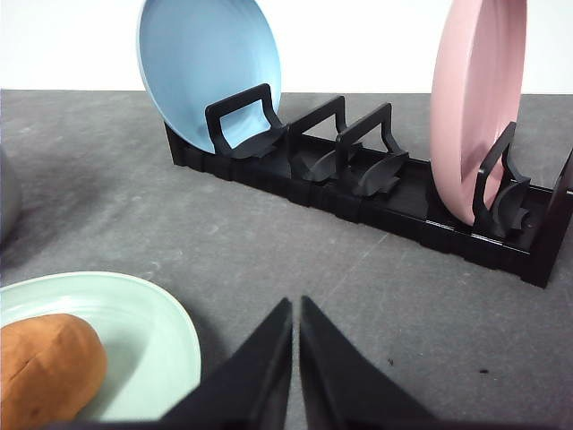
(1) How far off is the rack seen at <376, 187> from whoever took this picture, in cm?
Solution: 39.3
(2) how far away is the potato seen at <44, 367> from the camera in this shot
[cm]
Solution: 19.3
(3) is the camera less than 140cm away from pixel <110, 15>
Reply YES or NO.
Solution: YES
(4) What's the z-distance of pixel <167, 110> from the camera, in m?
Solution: 0.418
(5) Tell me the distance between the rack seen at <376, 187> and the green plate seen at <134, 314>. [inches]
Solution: 9.5
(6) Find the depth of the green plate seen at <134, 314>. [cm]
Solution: 27.4
